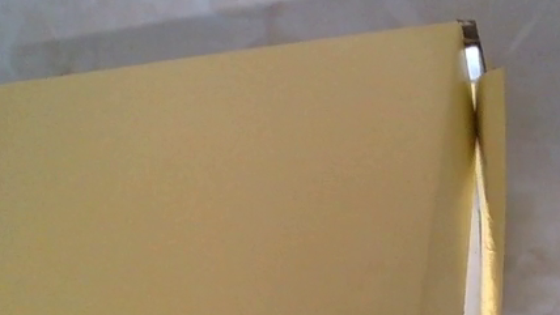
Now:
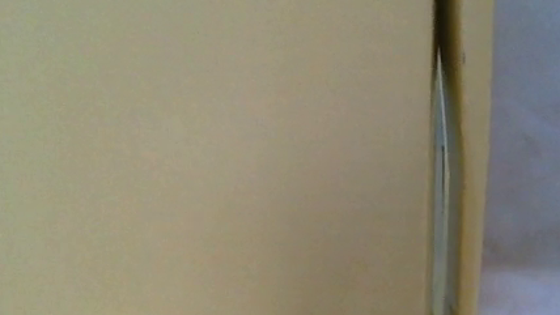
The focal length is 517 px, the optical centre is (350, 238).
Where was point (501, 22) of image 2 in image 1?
[541, 87]
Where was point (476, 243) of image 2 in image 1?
[527, 253]
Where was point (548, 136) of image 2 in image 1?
out of view
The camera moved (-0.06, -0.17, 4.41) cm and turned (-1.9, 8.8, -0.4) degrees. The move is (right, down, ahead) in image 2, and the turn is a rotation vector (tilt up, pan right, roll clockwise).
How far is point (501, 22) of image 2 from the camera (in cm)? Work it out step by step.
In image 1: (541, 87)
Lens distortion: small
Without the rotation = (541, 87) rotated by (1.9, -8.8, 0.4) degrees = (457, 76)
Shift in y = 76 - 22 = 54 px
Pixels from centre = 76 - 238 = -162 px
Depth = (focal length * move down - pixels from centre * move ahead) / shift = (517 * (-0.17) - (-162) * 4.41) / 54 = (-87.89 - (-714.42)) / 54 = 626.53 / 54 = 11.6 cm
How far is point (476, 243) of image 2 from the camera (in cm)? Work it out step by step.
In image 1: (527, 253)
Lens distortion: small
Without the rotation = (527, 253) rotated by (1.9, -8.8, 0.4) degrees = (442, 236)
Shift in x = 442 - 476 = -34 px
Pixels from centre = 442 - 350 = 92 px
Depth = (focal length * move right - pixels from centre * move ahead) / shift = (517 * (-0.06) - 92 * 4.41) / (-34) = (-31.02 - 405.72) / (-34) = -436.74 / (-34) = 12.8 cm
